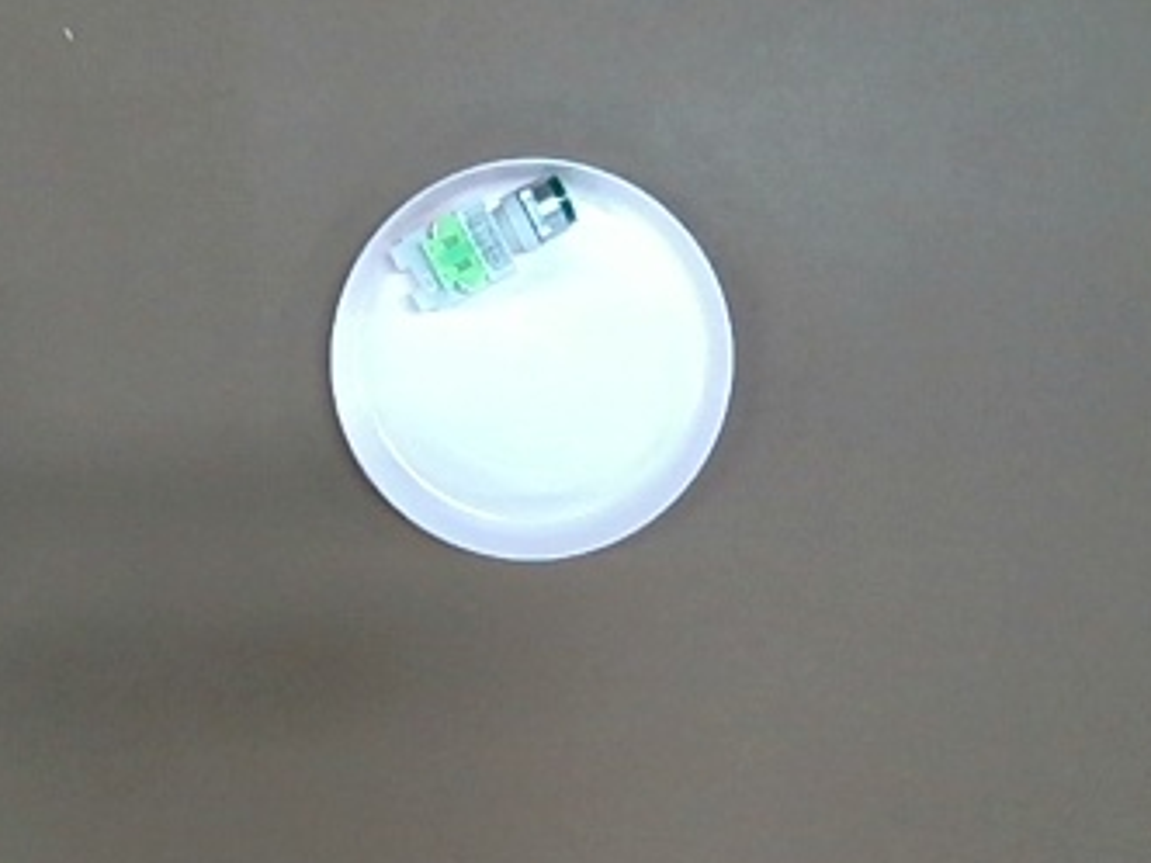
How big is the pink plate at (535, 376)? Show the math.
Physical size ≈ 18.6 cm
Edges: (331, 360), (733, 360)
Apparent size = 733 − 331 = 402 px
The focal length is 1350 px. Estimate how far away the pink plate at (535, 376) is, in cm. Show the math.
Distance = focal length × physical size / apparent size = 1350 × 18.6 / 402 = 62.5 cm
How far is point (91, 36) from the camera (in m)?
0.618
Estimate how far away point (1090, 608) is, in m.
0.644
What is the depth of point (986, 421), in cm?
63.4
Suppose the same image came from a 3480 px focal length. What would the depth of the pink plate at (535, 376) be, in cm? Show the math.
Distance = focal length × physical size / apparent size = 3480 × 18.6 / 402 = 161.0 cm
